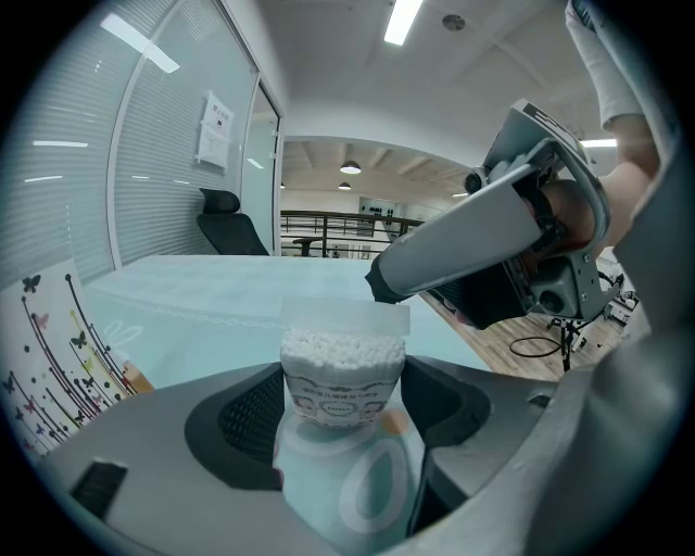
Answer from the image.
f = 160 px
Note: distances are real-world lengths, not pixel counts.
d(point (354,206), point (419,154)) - 1.9 meters
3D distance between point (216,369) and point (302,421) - 0.1 meters
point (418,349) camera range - 0.2 meters
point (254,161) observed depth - 1.4 meters
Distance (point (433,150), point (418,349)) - 3.2 meters
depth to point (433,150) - 2.1 meters
